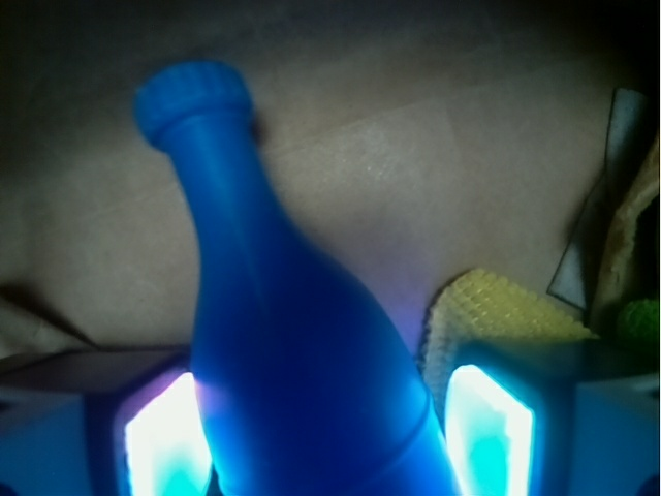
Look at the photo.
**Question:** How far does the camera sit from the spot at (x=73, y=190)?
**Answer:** 6.9 cm

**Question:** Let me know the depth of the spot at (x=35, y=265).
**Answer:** 7.0 cm

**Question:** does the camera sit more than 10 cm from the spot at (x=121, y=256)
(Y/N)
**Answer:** N

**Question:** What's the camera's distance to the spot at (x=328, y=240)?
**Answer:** 7.4 cm

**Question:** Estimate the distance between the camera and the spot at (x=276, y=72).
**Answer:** 7.1 cm

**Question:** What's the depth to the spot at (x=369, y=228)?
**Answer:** 7.5 cm

